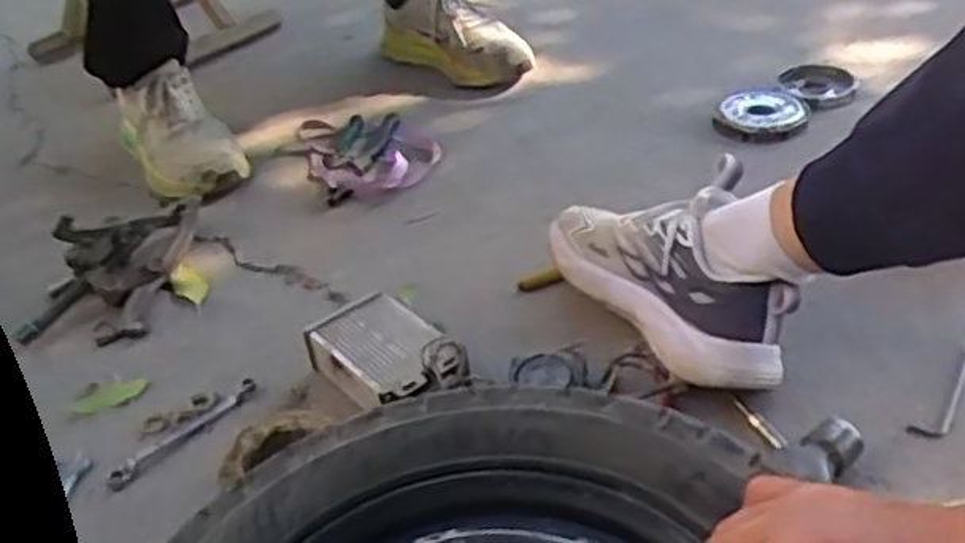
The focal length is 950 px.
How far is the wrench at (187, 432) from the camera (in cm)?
78.5
